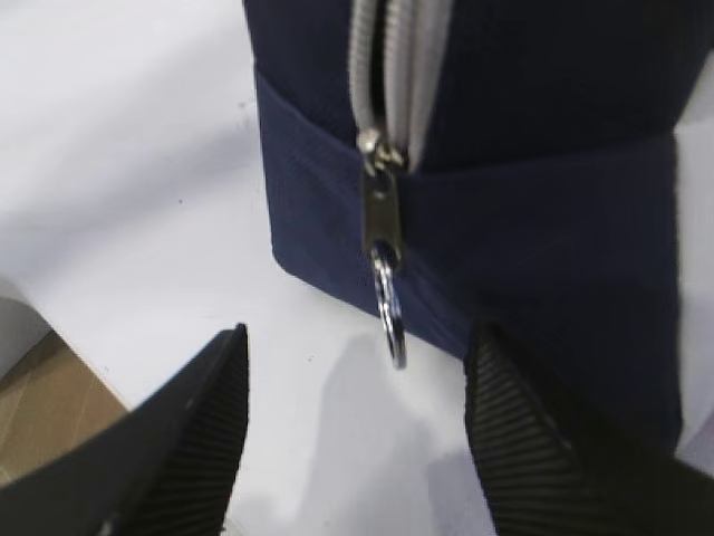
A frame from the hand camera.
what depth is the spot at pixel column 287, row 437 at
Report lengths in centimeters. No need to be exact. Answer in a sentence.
The spot at pixel column 287, row 437 lies at roughly 17 cm from the camera.

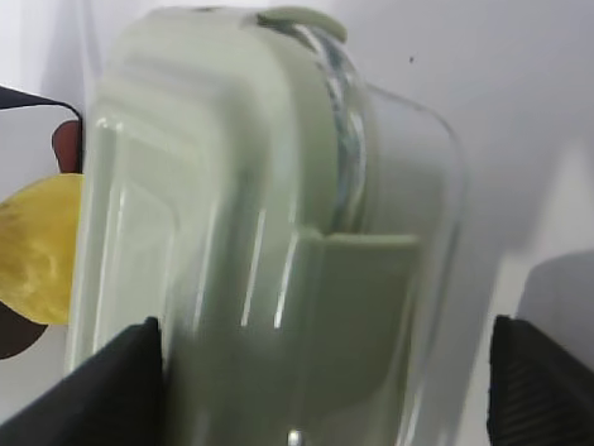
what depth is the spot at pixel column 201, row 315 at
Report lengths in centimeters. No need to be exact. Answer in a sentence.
The spot at pixel column 201, row 315 lies at roughly 10 cm from the camera.

